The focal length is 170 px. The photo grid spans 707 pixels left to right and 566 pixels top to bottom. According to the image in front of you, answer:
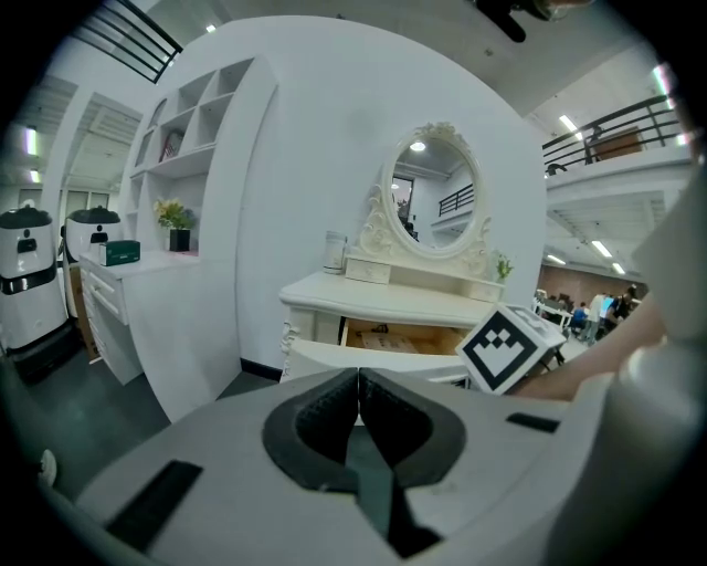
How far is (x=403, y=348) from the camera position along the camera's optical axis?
1.447 feet

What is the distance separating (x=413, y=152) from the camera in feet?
2.198

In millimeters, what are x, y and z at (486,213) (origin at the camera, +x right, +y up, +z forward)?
(670, 348, 680)

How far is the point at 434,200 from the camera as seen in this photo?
28.58 inches

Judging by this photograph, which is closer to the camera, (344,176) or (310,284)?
(310,284)

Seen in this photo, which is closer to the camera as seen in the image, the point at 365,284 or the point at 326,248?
the point at 365,284

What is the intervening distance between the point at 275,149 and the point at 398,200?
701 mm

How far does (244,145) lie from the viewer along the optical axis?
61.5 centimetres

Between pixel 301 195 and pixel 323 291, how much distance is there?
1.909ft

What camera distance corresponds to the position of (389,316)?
1.142 feet

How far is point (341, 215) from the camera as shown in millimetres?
749

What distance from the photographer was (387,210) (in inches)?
27.30

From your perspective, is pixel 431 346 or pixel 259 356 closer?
pixel 431 346

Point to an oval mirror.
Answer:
(432, 195)

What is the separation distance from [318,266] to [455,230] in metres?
0.712

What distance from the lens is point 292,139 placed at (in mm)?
681

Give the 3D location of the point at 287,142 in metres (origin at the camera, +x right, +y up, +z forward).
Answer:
(-0.352, 0.737, 0.683)

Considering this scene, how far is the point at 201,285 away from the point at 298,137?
86.8cm
